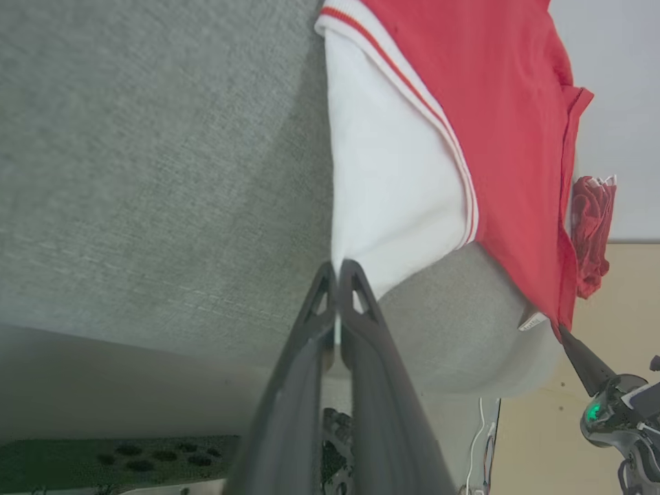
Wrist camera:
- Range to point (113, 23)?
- 99 mm
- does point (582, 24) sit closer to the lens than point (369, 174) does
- no
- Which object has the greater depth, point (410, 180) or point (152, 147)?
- point (410, 180)
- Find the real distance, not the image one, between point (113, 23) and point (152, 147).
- 37 mm
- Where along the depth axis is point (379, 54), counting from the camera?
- 140 mm
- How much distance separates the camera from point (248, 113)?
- 130 mm
